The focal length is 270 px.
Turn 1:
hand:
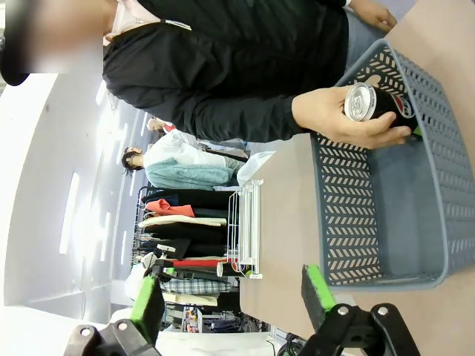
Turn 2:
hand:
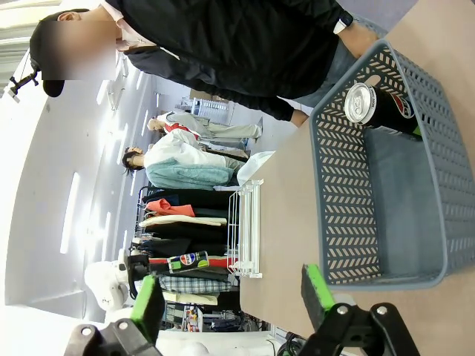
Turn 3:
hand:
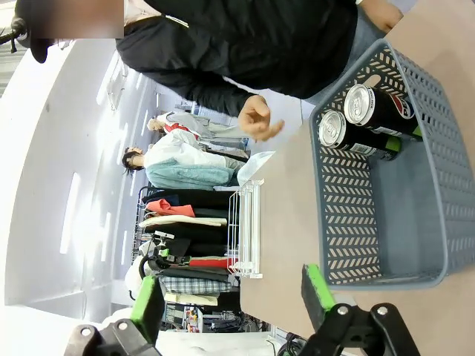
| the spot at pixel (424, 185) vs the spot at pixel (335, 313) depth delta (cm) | 27.0 |
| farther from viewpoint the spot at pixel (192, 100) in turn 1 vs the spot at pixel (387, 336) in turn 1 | spot at pixel (192, 100) in turn 1 |
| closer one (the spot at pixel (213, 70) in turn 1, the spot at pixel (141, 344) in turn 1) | spot at pixel (141, 344) in turn 1 |
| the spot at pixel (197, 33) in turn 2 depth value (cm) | 59.5 |
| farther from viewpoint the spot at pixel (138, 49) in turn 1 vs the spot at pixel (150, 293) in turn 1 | spot at pixel (138, 49) in turn 1 |
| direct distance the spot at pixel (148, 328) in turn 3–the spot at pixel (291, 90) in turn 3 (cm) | 75.1 |
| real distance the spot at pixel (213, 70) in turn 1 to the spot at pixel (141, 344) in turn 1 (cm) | 53.0 |
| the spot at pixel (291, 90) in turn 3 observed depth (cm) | 74.1 |
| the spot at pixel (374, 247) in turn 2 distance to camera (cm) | 46.2 |
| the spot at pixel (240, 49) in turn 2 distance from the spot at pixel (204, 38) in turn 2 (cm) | 9.7 |
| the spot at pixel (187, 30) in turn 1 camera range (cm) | 47.9 |
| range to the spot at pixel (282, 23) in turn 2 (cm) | 58.4 |
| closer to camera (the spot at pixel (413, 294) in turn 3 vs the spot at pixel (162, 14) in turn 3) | spot at pixel (413, 294) in turn 3 |
